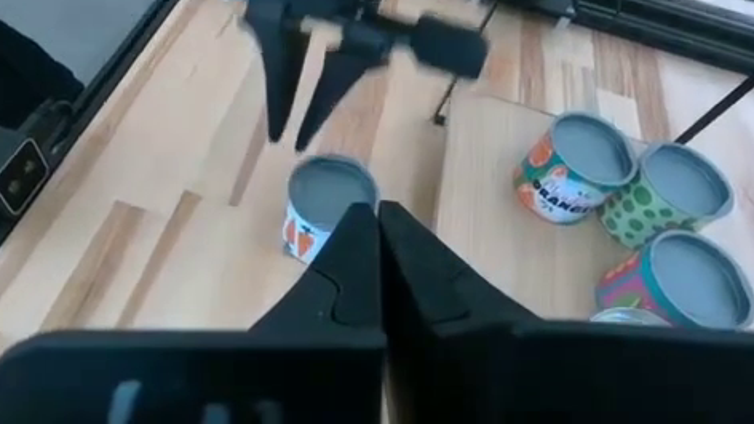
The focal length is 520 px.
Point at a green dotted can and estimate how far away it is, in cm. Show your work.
Pixel: (678, 197)
Edges: (633, 249), (705, 159)
Span in the image = sqrt((705 - 633)^2 + (249 - 159)^2) = 115 px
Real span ≈ 8.3 cm
Depth = focal length * real span / span in the image = 520 * 8.3 / 115 = 37.5 cm
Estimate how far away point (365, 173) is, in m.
0.37
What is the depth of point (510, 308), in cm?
6.5
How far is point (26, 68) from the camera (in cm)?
73.5
